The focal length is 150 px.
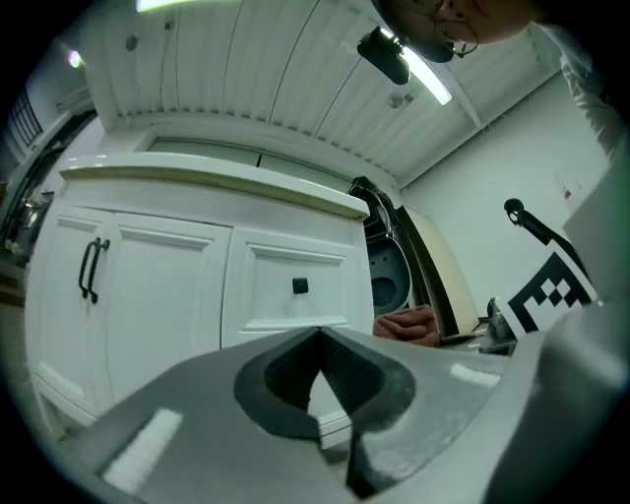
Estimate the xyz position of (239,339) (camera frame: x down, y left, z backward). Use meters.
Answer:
(0.149, 0.130, -0.218)

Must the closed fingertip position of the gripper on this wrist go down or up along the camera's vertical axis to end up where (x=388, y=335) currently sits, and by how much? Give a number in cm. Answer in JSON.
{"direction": "down", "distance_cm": 3.0}

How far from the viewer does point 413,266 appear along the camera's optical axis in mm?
1612

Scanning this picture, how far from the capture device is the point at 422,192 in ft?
7.513

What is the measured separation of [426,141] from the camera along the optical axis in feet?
5.849

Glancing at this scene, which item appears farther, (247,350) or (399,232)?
(399,232)

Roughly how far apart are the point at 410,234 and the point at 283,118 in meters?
2.422

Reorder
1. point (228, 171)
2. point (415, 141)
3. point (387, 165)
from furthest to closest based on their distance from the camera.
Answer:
point (387, 165) > point (415, 141) > point (228, 171)

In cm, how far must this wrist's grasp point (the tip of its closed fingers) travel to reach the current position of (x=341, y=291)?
23.3

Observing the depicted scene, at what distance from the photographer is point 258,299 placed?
0.258m

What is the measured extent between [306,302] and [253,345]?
22.6 cm

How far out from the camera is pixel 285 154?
201.2 centimetres

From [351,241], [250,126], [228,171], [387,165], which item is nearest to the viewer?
[228,171]

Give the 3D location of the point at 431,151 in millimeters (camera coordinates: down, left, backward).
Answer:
(-1812, -2071, -1928)

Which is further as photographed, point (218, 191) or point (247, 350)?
point (218, 191)

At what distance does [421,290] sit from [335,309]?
1.695m

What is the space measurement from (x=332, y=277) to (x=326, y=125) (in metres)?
2.452

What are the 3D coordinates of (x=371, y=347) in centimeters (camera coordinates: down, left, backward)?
(5.3, -3.1, -7.1)

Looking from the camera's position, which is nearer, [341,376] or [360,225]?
[341,376]

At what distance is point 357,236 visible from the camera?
0.414 metres

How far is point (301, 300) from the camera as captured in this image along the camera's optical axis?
0.962 ft

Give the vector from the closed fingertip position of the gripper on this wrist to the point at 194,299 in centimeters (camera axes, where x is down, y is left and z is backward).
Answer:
(2.9, 21.8, -10.0)

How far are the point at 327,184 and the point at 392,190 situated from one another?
1.329 metres

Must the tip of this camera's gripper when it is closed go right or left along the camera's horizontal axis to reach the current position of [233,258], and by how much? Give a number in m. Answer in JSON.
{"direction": "left", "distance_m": 0.160}

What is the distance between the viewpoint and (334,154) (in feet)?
6.994

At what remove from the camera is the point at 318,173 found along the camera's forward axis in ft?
7.303

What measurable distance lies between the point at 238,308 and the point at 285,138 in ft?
7.973
